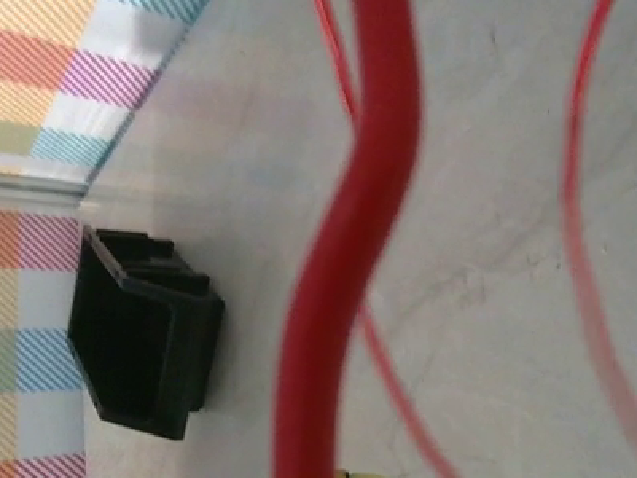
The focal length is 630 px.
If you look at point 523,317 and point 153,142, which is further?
point 153,142

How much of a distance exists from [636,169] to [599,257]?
0.115ft

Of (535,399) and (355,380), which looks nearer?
(535,399)

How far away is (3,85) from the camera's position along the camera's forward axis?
0.713 m

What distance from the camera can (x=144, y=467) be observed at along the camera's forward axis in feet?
2.064

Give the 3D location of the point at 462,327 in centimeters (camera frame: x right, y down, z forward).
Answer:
(6.8, 4.2, 29.1)

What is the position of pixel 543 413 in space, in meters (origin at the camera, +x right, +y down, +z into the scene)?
(0.093, 0.072, 0.250)

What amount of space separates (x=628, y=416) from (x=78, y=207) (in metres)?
0.857

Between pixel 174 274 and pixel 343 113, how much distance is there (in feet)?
0.652

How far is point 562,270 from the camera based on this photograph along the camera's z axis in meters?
0.250

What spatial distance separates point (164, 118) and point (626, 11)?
0.501 m

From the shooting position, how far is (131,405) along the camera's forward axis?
507mm

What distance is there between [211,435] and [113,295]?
7.09 inches

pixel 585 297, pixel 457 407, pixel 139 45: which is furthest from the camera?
pixel 139 45

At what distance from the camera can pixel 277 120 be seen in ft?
1.493

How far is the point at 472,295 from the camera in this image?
0.946 ft

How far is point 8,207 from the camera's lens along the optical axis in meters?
0.926

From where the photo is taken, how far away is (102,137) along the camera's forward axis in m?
0.837

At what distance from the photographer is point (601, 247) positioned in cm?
23.6

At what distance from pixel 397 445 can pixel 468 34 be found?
0.210 meters

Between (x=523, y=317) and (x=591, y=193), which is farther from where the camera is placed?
(x=523, y=317)

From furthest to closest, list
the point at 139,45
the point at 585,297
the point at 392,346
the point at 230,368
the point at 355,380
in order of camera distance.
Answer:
the point at 139,45 > the point at 230,368 > the point at 355,380 > the point at 392,346 > the point at 585,297

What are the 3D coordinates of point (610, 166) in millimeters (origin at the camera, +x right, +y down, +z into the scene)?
(112, -28, 236)
